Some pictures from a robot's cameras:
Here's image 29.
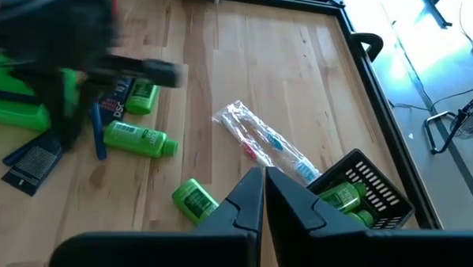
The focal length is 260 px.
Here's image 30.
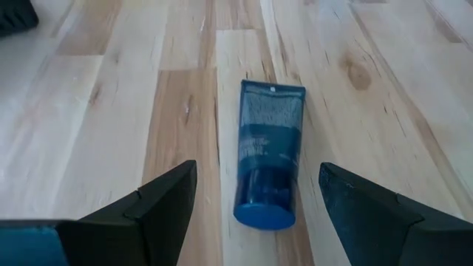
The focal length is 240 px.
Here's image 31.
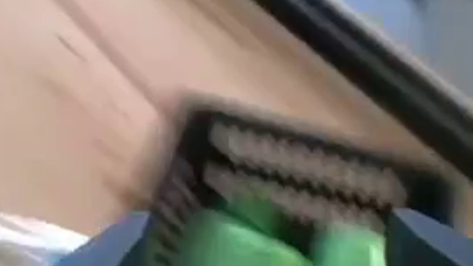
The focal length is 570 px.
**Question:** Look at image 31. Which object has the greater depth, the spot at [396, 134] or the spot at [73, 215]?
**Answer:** The spot at [396, 134].

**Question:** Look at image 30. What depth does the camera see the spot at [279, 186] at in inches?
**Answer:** ~4.2 in.

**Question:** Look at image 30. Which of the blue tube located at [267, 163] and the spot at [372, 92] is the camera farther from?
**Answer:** The spot at [372, 92].

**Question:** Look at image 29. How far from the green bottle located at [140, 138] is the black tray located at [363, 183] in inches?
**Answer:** ~13.1 in.

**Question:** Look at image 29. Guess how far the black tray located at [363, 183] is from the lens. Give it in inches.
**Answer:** ~15.0 in.

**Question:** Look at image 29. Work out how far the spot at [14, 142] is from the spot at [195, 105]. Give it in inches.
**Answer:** ~9.9 in.

